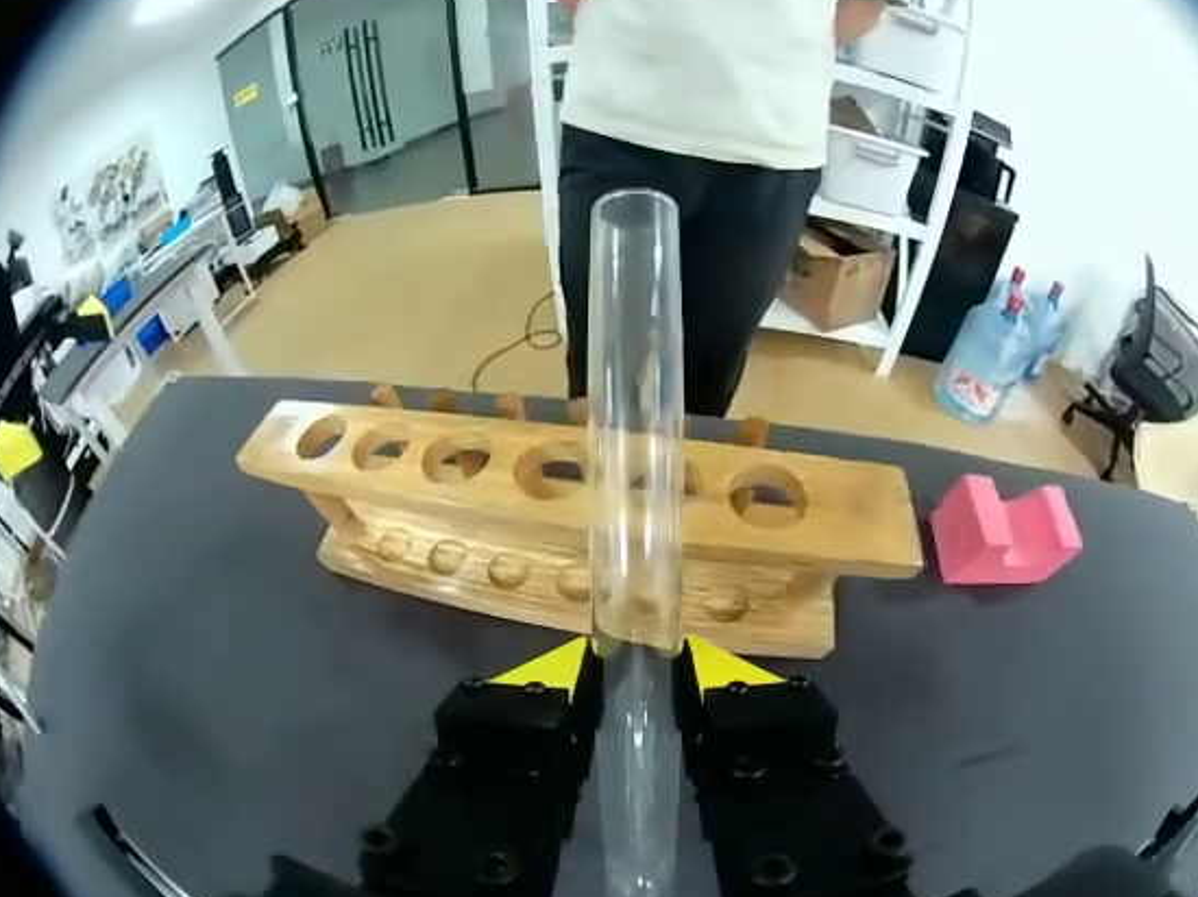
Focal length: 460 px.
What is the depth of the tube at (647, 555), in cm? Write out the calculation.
Actual size: about 2.0 cm
Opposite edges: (591, 555), (680, 555)
Apparent size = 680 - 591 = 89 px
Depth = focal length * actual size / apparent size = 460 * 2.0 / 89 = 10.3 cm
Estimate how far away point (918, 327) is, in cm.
140.5
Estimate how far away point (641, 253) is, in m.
0.106
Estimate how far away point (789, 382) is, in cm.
138.7
